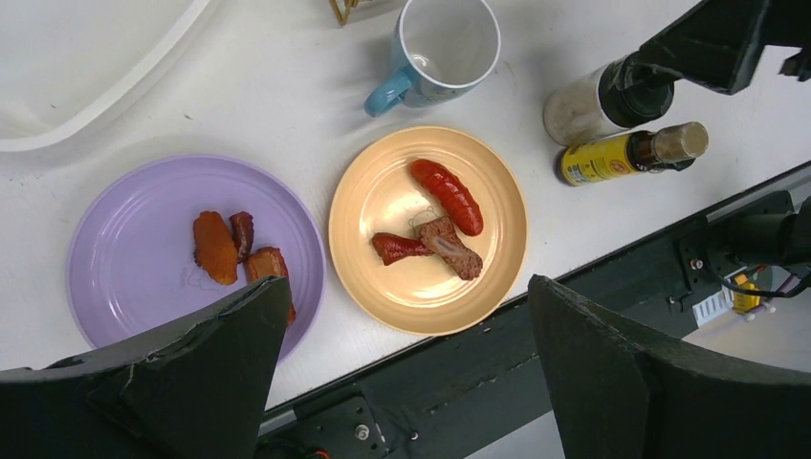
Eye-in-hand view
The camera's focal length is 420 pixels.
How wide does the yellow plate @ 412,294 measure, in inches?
7.8in
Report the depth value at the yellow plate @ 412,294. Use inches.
16.0in
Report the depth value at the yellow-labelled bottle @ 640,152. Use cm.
35.2cm
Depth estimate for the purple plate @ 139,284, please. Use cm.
34.6cm
